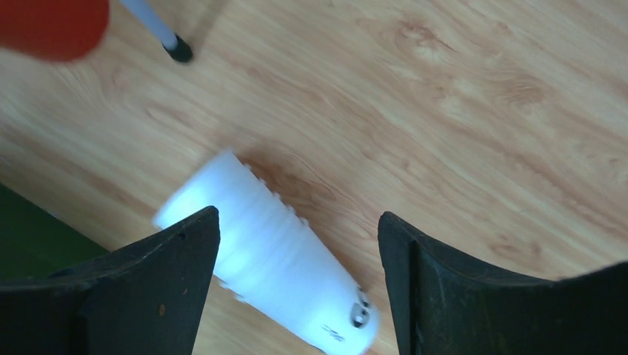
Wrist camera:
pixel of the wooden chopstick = not in view
the nested white cups at pixel (275,284) depth estimate = 245 millimetres
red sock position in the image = no red sock in view
